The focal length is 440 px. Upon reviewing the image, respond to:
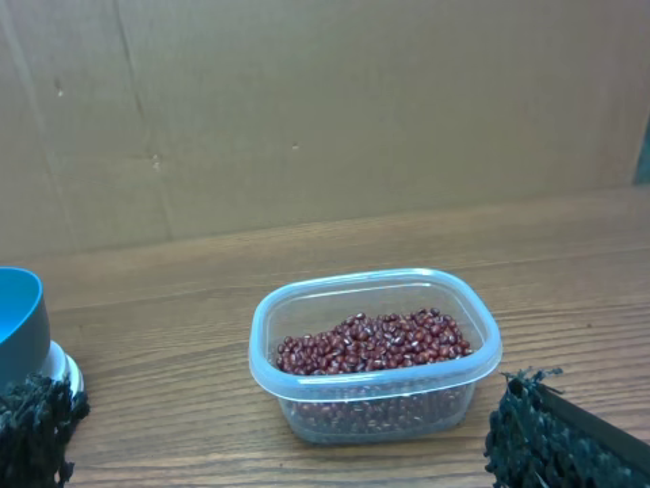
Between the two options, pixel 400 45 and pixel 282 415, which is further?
pixel 400 45

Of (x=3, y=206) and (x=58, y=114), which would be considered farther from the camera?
(x=3, y=206)

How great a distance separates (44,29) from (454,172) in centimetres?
56.1

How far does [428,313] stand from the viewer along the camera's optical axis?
1.127 ft

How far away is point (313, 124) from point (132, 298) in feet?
1.043

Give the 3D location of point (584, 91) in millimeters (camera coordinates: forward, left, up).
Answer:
(602, -339, 200)

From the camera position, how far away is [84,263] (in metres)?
0.582

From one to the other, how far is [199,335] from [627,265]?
17.08 inches

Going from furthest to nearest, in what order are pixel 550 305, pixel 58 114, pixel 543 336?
pixel 58 114
pixel 550 305
pixel 543 336

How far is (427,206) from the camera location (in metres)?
0.651

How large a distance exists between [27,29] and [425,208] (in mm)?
566

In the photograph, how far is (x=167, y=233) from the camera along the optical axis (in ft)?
2.066

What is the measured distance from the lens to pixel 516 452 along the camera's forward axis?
92 mm

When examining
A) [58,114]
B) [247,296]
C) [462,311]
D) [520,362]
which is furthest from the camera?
[58,114]

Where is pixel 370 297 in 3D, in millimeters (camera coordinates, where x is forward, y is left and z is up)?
(353, -35, -42)

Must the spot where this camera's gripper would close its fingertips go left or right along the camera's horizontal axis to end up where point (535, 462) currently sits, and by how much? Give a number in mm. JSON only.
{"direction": "right", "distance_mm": 48}

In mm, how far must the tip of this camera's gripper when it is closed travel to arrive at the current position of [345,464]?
218

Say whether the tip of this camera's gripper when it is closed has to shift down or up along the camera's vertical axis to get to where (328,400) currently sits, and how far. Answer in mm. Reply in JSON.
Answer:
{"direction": "down", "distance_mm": 56}

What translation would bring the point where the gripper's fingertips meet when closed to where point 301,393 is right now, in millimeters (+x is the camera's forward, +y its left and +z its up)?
(159, 6, -52)

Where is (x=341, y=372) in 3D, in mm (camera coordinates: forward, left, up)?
(290, -10, -84)

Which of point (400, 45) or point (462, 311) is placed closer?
point (462, 311)

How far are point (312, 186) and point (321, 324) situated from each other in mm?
303

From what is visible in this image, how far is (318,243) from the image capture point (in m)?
0.572

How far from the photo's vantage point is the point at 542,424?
0.084 meters

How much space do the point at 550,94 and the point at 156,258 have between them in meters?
0.567

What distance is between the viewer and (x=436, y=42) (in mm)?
557

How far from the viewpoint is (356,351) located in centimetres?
30.5
